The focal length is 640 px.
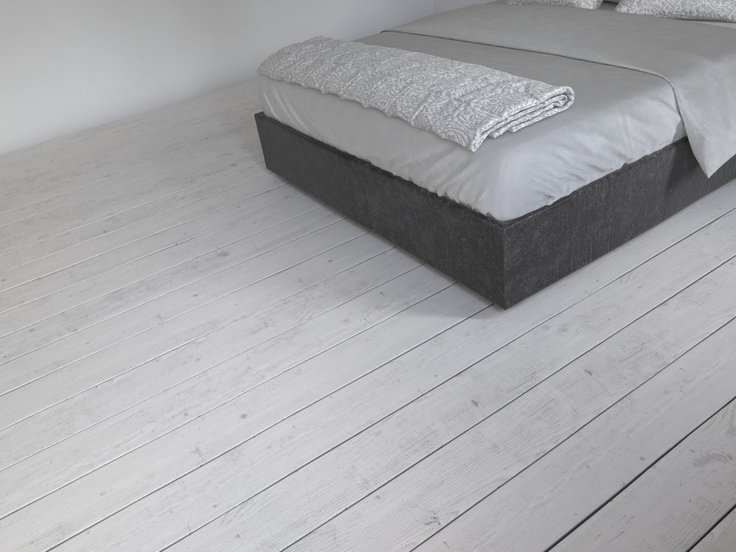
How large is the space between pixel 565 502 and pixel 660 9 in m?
2.10

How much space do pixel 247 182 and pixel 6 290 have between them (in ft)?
3.79

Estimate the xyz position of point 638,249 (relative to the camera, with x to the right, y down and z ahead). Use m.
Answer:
(0.92, -0.08, 2.17)

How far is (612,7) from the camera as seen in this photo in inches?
115

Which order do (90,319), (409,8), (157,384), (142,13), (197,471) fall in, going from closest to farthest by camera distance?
(197,471), (157,384), (90,319), (142,13), (409,8)

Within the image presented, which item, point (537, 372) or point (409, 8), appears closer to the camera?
point (537, 372)

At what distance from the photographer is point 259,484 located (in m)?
1.53

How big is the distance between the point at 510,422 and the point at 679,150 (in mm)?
1153

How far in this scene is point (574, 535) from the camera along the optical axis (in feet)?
4.30

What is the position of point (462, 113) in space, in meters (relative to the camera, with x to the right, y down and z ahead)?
(0.27, -0.46, 1.84)

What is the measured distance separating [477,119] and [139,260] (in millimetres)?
1509

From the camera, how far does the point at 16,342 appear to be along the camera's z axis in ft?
7.19

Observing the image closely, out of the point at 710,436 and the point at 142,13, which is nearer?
the point at 710,436

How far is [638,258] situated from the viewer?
2.12m

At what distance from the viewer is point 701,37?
2.23 meters

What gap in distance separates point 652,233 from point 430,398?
110 cm

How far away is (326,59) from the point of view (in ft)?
8.26

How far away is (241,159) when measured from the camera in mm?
3378

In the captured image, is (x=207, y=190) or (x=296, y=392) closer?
(x=296, y=392)

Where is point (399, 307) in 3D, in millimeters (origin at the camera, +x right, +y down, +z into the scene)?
(103, 111, 2062)

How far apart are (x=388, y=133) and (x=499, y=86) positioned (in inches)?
14.7

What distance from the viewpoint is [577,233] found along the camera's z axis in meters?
1.97

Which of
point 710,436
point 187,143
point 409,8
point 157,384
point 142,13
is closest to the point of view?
point 710,436
